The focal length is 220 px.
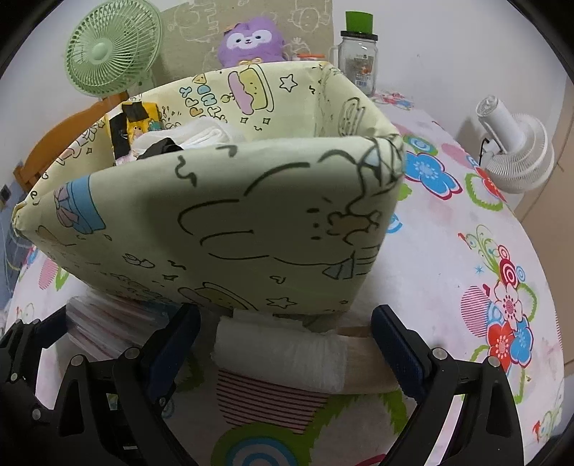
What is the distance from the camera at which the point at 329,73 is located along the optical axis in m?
0.101

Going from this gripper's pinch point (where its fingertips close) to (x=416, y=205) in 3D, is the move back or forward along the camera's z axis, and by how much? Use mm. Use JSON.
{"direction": "forward", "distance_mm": 30}

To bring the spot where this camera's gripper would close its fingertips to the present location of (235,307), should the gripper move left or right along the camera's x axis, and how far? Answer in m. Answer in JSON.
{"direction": "left", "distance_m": 0.026}

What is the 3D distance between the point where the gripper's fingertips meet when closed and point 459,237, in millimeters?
146

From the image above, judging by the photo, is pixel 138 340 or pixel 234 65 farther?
pixel 234 65

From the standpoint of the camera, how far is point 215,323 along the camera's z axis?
116 millimetres

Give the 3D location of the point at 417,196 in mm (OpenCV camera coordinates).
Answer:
(116, -43, 166)

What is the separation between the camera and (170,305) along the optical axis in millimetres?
118

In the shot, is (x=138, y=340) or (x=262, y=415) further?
(x=138, y=340)

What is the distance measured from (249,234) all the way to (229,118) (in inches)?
6.00

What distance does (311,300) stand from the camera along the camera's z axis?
3.67 inches

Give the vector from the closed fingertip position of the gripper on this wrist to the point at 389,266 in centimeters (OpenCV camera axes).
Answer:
(6.5, -2.3, 0.0)

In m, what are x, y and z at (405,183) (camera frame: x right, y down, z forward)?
(0.111, -0.057, 0.176)

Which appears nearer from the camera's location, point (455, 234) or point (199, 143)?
point (199, 143)

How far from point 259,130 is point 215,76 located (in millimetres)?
63

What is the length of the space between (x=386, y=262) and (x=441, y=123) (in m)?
0.658

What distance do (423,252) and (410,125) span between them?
0.807ft

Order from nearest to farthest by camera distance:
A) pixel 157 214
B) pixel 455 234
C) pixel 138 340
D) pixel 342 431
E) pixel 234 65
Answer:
pixel 157 214
pixel 342 431
pixel 138 340
pixel 455 234
pixel 234 65

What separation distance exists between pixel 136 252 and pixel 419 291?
0.147 meters

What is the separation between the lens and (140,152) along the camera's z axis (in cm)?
9.8

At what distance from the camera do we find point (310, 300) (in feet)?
0.306

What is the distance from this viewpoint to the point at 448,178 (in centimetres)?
18.2

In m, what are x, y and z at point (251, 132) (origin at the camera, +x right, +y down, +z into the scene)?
(-0.029, -0.098, 0.172)

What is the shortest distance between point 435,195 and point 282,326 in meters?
0.175

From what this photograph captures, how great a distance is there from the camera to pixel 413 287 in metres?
0.119

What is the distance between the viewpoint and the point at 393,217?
0.500 ft

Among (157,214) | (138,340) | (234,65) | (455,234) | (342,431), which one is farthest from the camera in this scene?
(234,65)
